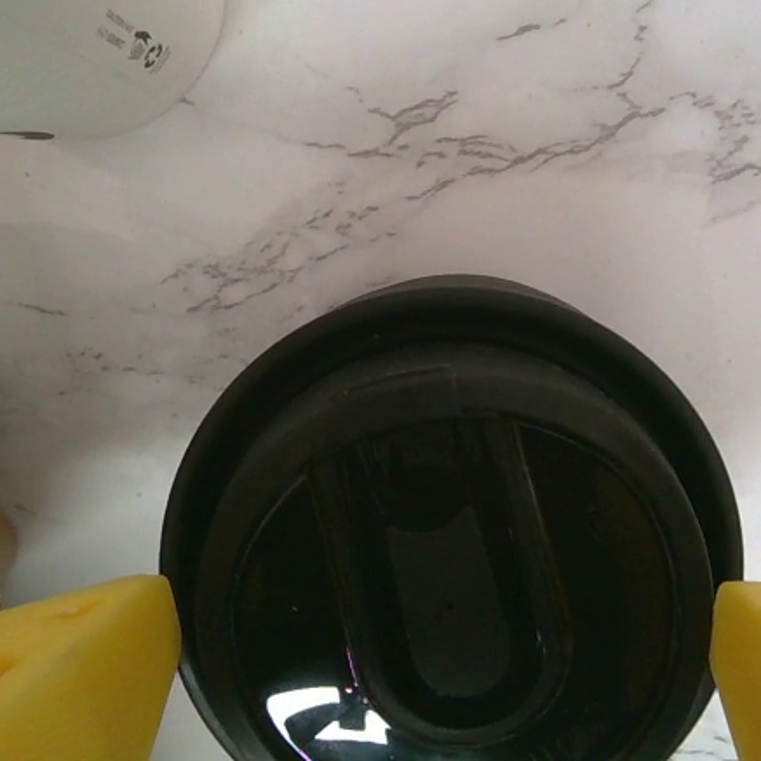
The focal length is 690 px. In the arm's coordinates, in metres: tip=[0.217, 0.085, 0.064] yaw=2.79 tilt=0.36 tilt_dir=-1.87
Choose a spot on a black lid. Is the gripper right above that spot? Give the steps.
Black lid: pixel (450, 518)
Where the gripper would land: (443, 609)
Error right in the image ≈ 0.001 m
Error up in the image ≈ 0.014 m
Image right, in the arm's axes = (cos(yaw), sin(yaw)) = (cos(2.79), sin(2.79)) = (-0.939, 0.344)
Image up, in the arm's axes = (-sin(yaw), cos(yaw)) = (-0.344, -0.939)
Move = error right × image right + error up × image up = 0.001 × (-0.939, 0.344) + 0.014 × (-0.344, -0.939) = (-0.006, -0.013) m
New position = tip + move = (0.217, 0.085) + (-0.006, -0.013) = (0.211, 0.072) m
Length of the move = √((-0.006)² + (-0.013)²) = 0.014 m
Lined up (within 0.02 m)? 0.014 < 0.02, so yes
